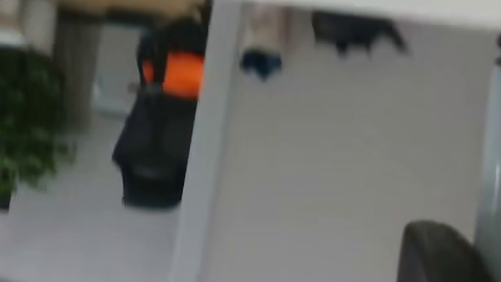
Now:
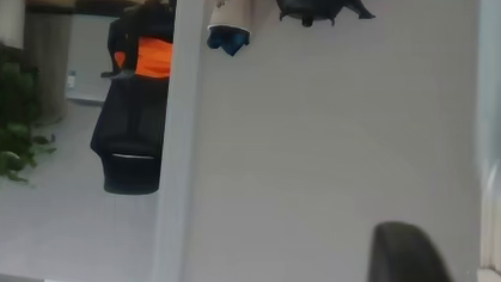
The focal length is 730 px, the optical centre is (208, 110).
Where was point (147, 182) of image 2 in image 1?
[168, 198]
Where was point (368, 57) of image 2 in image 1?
[403, 91]
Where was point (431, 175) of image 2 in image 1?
[460, 216]
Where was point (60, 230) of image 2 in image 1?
[74, 239]
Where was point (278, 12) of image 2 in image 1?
[313, 38]
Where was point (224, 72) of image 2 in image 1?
[254, 96]
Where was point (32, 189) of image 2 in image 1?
[50, 197]
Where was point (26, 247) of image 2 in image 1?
[40, 255]
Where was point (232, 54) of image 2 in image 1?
[264, 80]
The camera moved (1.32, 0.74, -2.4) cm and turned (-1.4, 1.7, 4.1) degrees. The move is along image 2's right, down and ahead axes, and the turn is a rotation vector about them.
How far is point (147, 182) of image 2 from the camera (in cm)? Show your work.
In image 1: (168, 198)
Lens distortion: small
With the camera's turn undone = (168, 198) rotated by (1.4, -1.7, -4.1) degrees = (152, 184)
Shift in x = 152 - 147 = 5 px, too small to triangulate
Estimated depth ≈ 422.7 cm
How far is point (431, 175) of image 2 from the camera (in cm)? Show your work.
In image 1: (460, 216)
Lens distortion: small
With the camera's turn undone = (460, 216) rotated by (1.4, -1.7, -4.1) degrees = (441, 180)
Shift in x = 441 - 431 = 10 px
Pixels from centre = 441 - 208 = 233 px
Depth = (focal length · move right - pixels from centre · move ahead) / shift = (730 · 1.32 - 233 · (-2.4)) / 10 = (963.6 - (-559.2)) / 10 = 1522.8 / 10 = 152.3 cm
